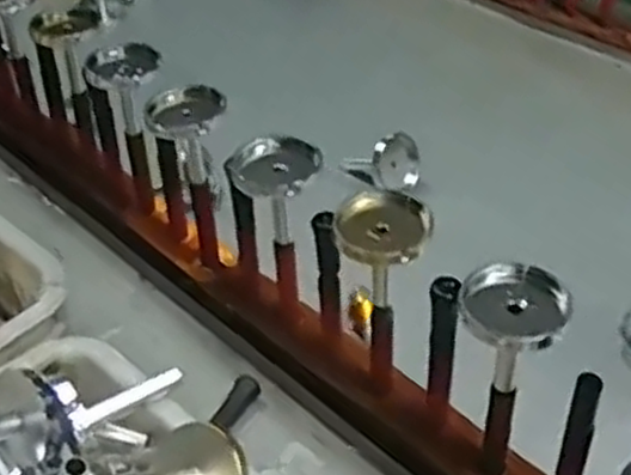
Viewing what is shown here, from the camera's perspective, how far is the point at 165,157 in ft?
2.564

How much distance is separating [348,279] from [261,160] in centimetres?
15.6

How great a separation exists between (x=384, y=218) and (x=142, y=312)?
298 mm

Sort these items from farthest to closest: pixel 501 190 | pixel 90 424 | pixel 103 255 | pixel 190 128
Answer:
pixel 501 190, pixel 103 255, pixel 190 128, pixel 90 424

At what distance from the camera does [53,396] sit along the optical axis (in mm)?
537

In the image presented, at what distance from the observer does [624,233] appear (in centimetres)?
90.5

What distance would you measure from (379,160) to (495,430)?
364 millimetres

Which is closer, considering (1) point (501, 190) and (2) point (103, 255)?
(2) point (103, 255)

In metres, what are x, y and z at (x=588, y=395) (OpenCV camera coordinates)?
(0.158, 0.091, 0.515)

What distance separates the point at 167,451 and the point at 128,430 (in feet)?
0.161

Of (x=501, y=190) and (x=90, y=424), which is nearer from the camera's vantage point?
(x=90, y=424)

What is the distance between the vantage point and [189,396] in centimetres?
71.8

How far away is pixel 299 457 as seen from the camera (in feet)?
2.193

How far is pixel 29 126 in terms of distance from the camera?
101.2 cm

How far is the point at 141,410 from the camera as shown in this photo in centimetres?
57.5

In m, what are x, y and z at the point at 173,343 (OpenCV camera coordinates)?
(-0.119, 0.089, 0.752)

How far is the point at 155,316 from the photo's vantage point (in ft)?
2.565

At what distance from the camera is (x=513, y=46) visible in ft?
3.732

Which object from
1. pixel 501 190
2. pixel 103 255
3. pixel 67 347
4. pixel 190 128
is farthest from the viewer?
pixel 501 190

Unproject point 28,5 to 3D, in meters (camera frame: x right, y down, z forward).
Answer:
(-0.292, -0.235, 0.891)

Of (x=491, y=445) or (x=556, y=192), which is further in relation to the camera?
(x=556, y=192)

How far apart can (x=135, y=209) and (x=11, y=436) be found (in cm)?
36.3

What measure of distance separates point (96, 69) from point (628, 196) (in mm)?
565
